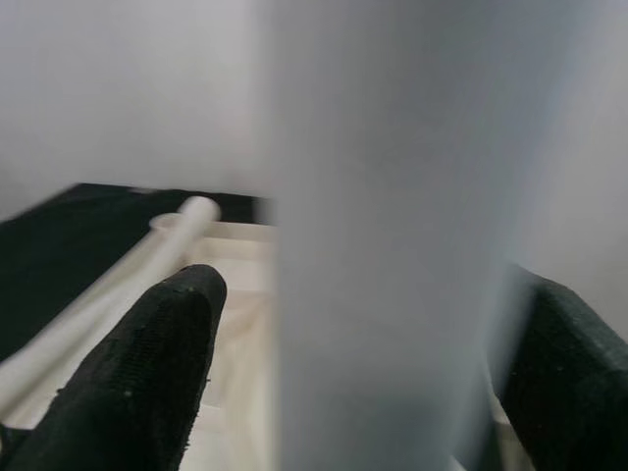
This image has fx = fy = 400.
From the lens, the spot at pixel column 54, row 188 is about 832 millimeters away.
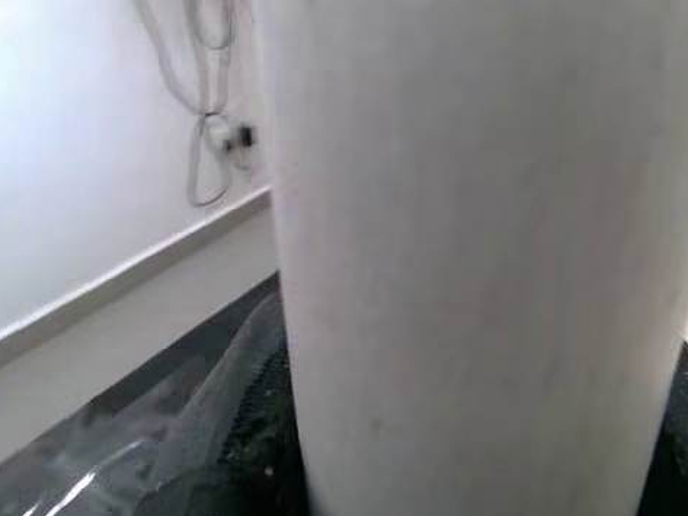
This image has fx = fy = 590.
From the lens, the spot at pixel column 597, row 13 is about 40 millimeters away.
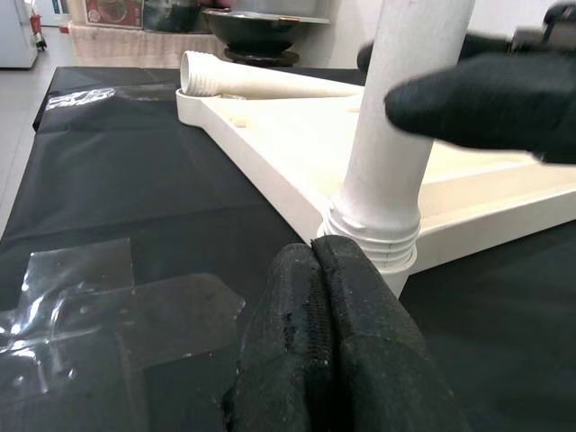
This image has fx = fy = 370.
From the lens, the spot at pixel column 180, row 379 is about 156 millimeters away.
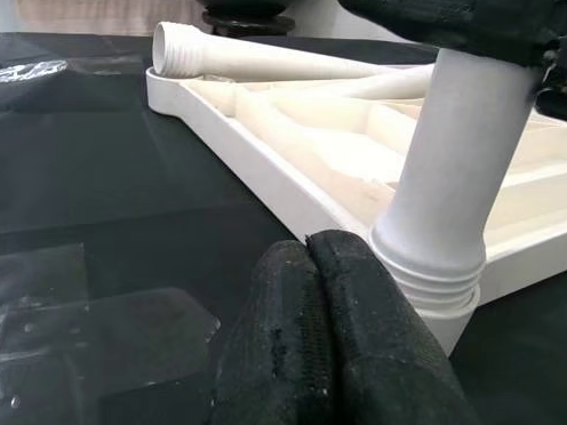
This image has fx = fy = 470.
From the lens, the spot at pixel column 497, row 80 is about 135 millimeters away.
